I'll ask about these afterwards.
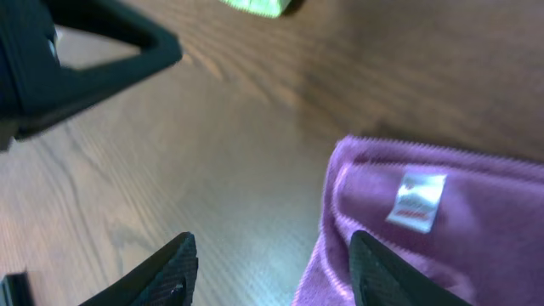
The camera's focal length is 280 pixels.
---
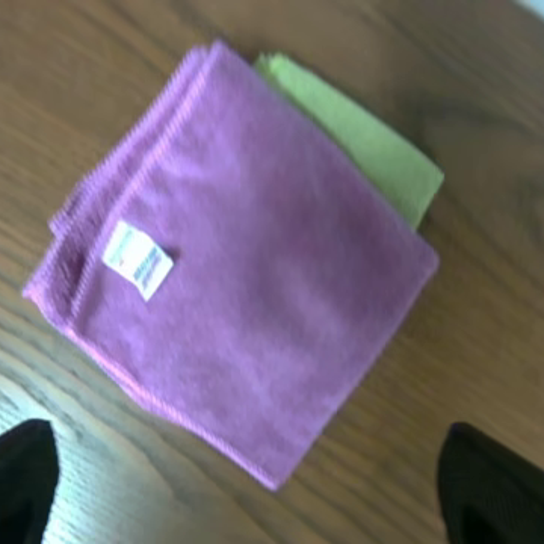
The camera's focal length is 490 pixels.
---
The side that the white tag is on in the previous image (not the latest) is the right.
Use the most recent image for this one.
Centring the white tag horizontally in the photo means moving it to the right.
